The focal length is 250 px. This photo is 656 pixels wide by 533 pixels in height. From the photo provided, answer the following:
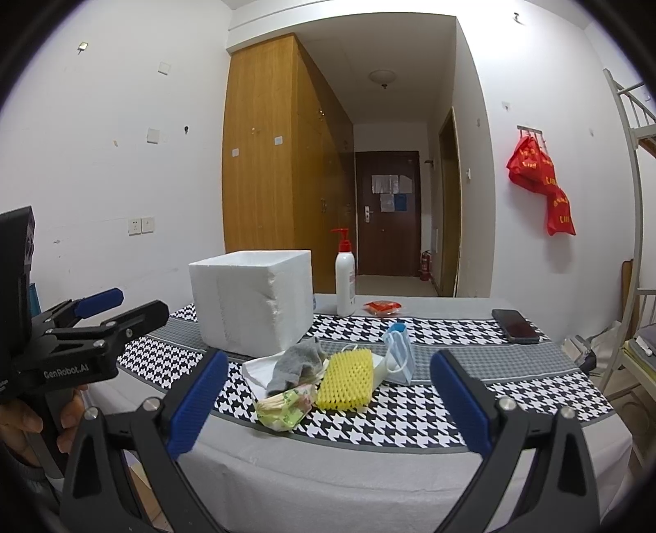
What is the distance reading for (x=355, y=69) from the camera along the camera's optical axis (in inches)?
75.46

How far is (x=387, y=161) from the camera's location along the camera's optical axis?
3.640 m

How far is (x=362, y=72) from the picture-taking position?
6.516ft

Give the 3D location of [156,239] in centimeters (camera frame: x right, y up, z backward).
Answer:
(-97.9, 22.4, -117.1)

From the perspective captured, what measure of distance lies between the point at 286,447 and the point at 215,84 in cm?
220.1

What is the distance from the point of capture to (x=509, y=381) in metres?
0.279

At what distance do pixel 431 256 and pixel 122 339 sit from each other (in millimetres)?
3944

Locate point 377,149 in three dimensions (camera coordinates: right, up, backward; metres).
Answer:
(0.799, 2.100, -3.635)

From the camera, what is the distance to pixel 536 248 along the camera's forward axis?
3.697ft

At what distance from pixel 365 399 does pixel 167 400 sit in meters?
0.247

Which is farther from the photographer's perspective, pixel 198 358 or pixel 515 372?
pixel 198 358

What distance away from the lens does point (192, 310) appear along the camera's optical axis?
636 mm

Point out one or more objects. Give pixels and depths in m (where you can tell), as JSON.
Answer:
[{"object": "red packet", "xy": [383, 307], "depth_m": 0.565}, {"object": "yellow foam net", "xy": [347, 379]}, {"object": "blue face mask", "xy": [400, 357], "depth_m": 0.309}, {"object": "green packet", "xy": [285, 408], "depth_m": 0.246}, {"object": "grey sock", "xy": [297, 363]}, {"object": "white foam box", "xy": [252, 301], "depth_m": 0.375}]

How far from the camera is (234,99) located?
150.5 cm

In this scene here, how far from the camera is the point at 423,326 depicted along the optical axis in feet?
1.651

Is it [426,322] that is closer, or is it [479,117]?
[426,322]

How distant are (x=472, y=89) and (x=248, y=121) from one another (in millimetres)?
1629

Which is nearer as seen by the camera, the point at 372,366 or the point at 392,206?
the point at 372,366
